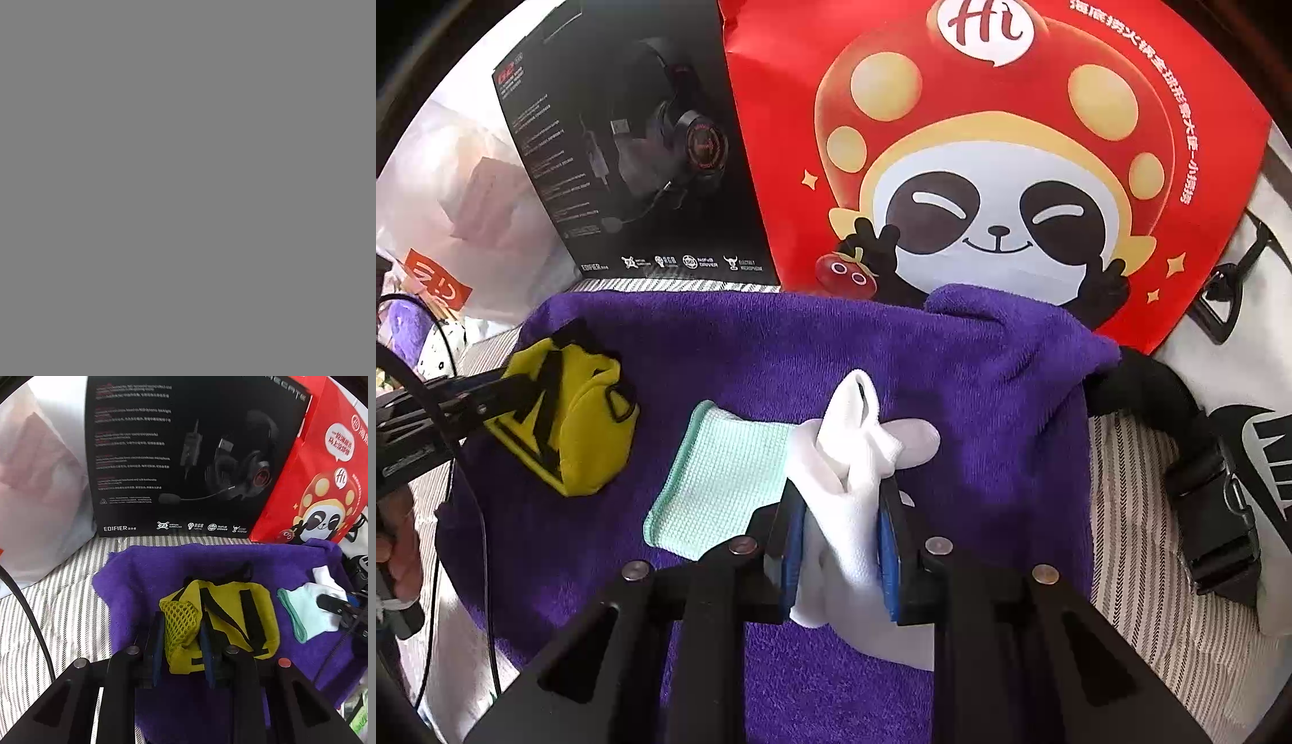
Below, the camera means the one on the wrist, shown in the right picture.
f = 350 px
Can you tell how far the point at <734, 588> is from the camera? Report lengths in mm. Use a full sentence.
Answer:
The point at <734, 588> appears at a camera distance of 62 mm.
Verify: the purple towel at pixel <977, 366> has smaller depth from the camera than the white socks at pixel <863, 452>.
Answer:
No.
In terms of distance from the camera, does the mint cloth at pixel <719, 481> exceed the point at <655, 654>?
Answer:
Yes.
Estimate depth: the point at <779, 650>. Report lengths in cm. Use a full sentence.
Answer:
From where the picture was taken, the point at <779, 650> is about 10.3 cm away.
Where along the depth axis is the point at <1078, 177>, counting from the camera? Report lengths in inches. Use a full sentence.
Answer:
The point at <1078, 177> sits 3.5 in from the camera.
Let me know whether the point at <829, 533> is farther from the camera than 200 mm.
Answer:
No.
